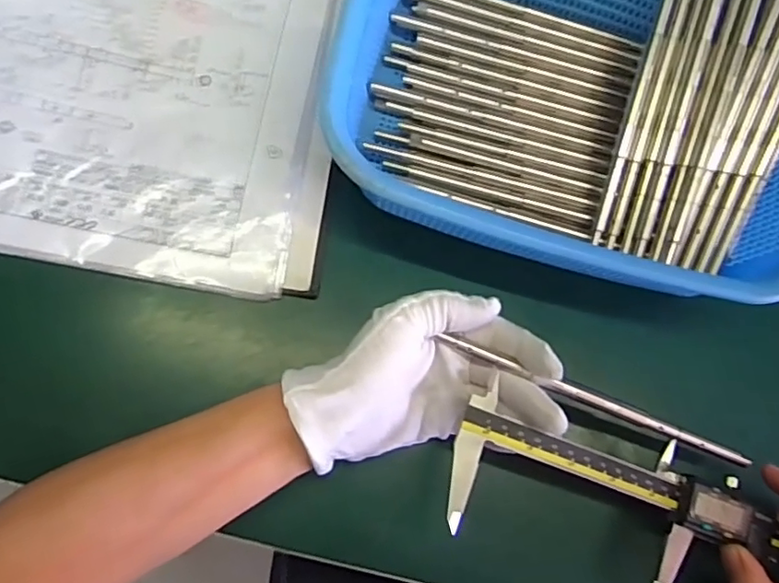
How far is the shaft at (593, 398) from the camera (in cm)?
33.1
